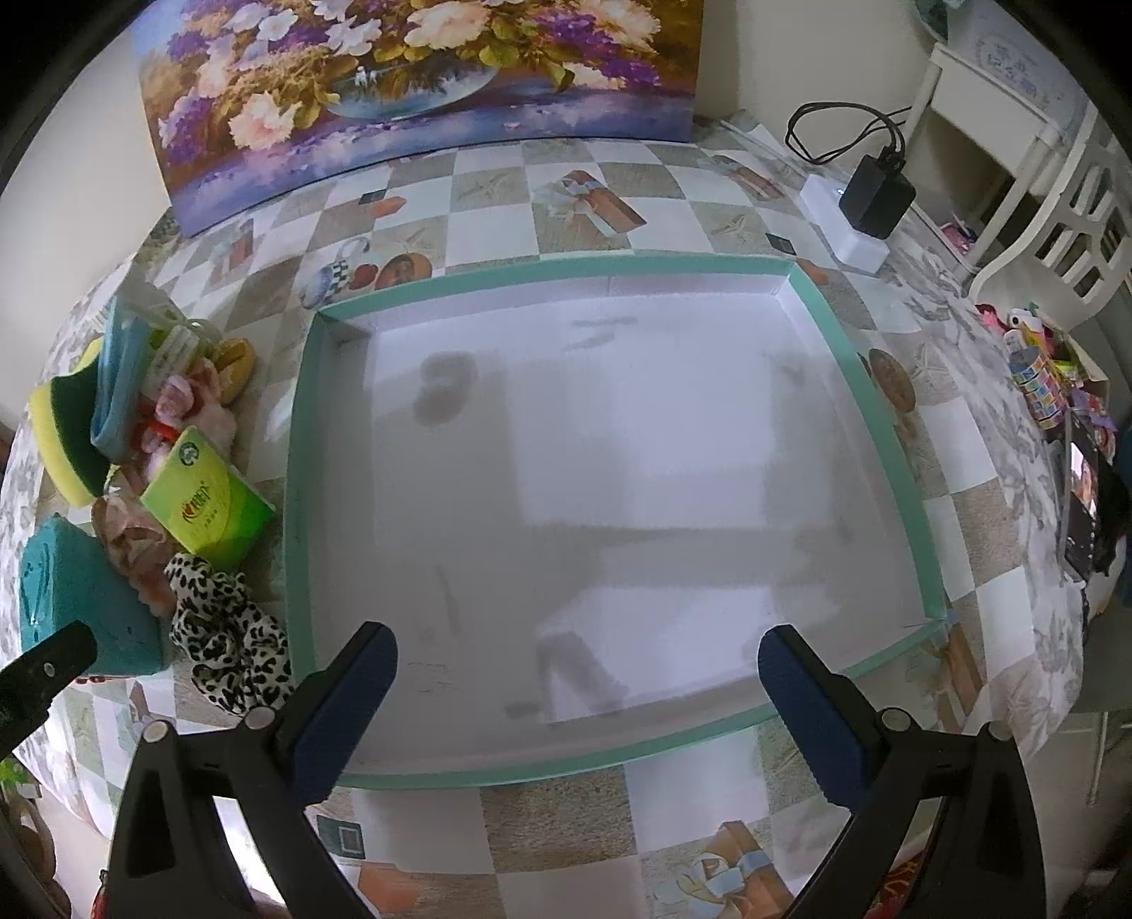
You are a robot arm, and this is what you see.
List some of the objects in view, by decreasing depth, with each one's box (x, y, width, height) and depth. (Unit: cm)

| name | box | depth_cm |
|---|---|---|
| white power strip | [800, 175, 89, 99] | 28.2 |
| white tray | [284, 256, 660, 532] | 19.3 |
| leopard print scrunchie | [165, 553, 126, 163] | 14.3 |

